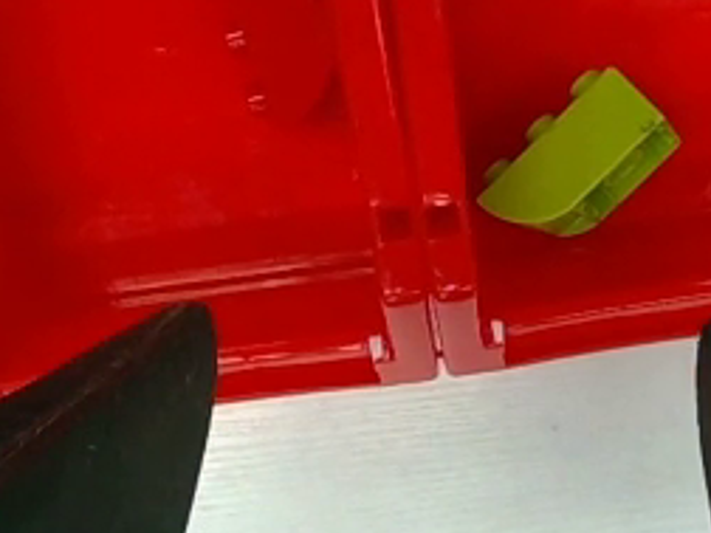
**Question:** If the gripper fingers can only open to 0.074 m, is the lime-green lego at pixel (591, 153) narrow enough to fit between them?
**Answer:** yes

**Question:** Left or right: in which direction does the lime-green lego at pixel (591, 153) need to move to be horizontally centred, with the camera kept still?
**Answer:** left

